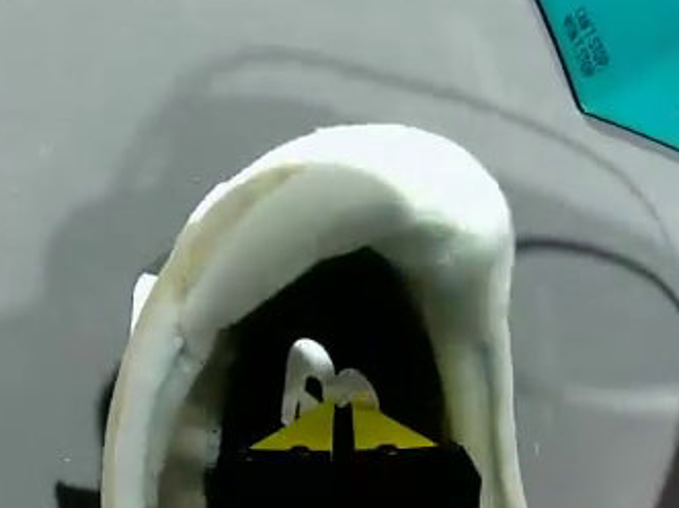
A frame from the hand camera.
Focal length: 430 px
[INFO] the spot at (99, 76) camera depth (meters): 0.157
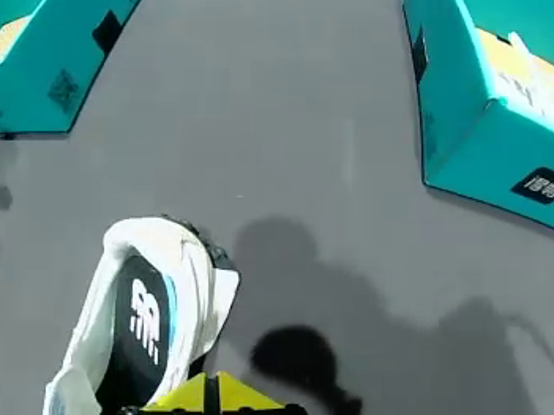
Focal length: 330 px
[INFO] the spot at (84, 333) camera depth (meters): 0.184
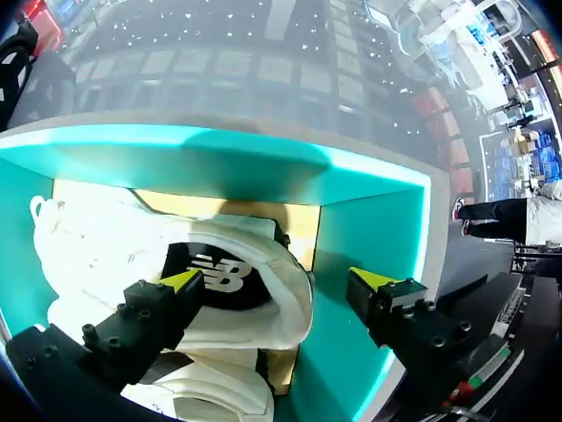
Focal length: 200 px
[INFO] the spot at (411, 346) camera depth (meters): 0.047
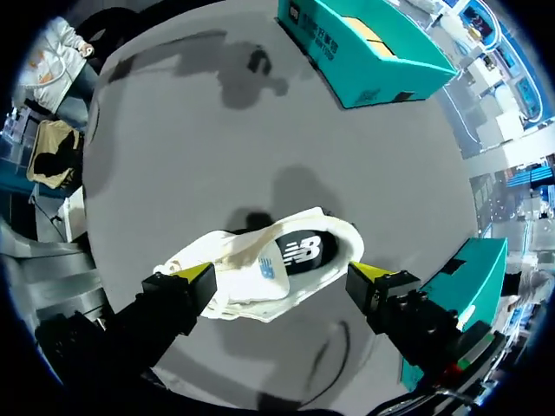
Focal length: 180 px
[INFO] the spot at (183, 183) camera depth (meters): 0.267
